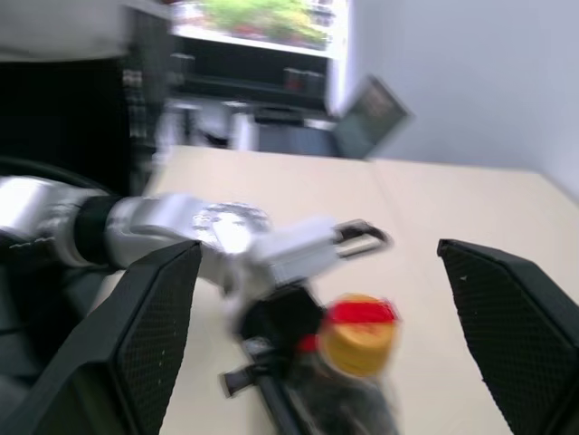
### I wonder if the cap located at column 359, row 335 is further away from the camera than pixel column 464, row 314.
Yes

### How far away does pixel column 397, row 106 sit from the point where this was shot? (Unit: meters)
0.838

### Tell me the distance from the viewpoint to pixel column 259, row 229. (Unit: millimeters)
256

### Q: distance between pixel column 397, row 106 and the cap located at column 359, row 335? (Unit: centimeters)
79.3

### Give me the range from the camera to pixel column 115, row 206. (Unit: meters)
0.277

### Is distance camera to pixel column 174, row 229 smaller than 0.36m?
Yes

